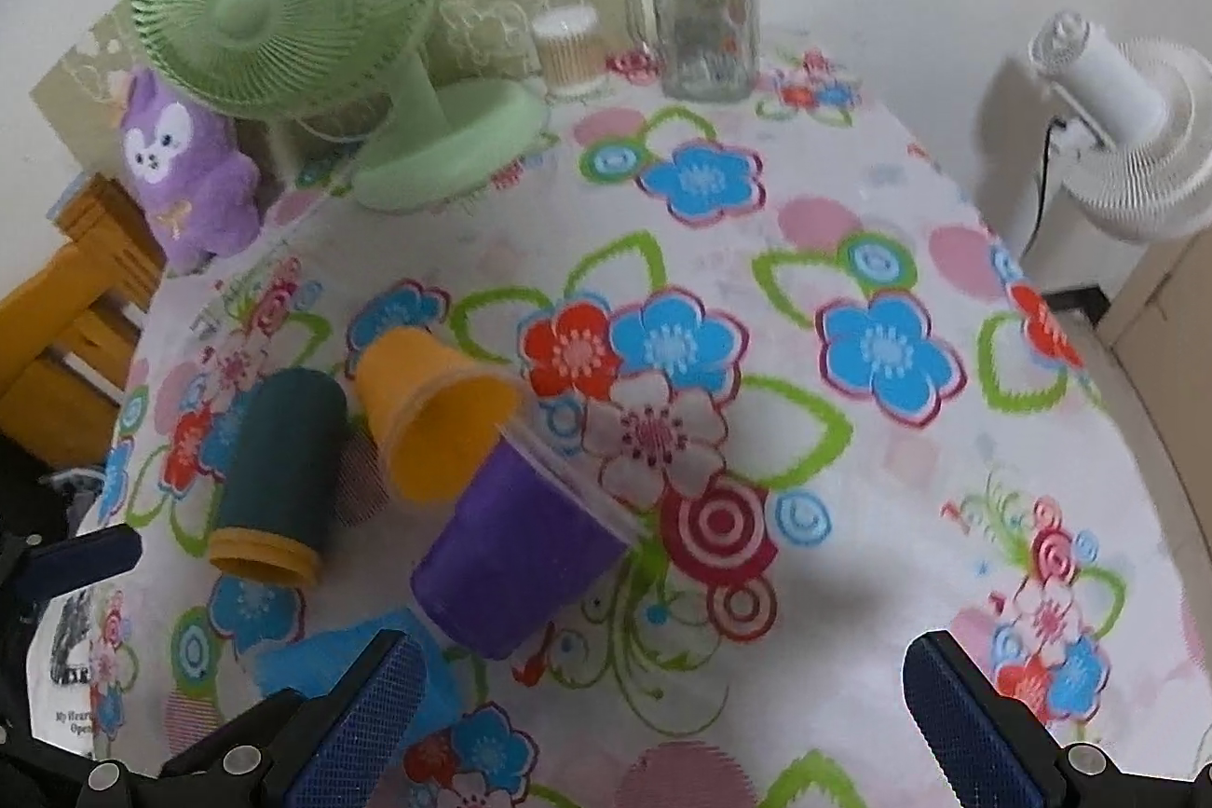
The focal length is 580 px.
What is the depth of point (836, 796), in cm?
20.1
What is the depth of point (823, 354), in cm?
28.3
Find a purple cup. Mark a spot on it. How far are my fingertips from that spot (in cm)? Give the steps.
Where the fingertips would meet: pixel (669, 630), depth ≈ 12.9 cm
Purple cup: pixel (511, 553), depth ≈ 19.6 cm
Forward = object depth - fingertip depth = 19.6 - 12.9 = 6.7 cm
Right of the fingertips ≈ -5.5 cm
Down from the fingertips ≈ -0.8 cm
Straight-line distance = sqrt(forward^2 + right^2 + down^2) = sqrt(6.7^2 + (-5.5)^2 + (-0.8)^2) = 8.7 cm
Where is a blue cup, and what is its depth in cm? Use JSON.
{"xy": [323, 660], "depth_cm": 18.5}
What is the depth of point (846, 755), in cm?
20.8
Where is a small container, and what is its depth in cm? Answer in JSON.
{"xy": [565, 47], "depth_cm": 36.4}
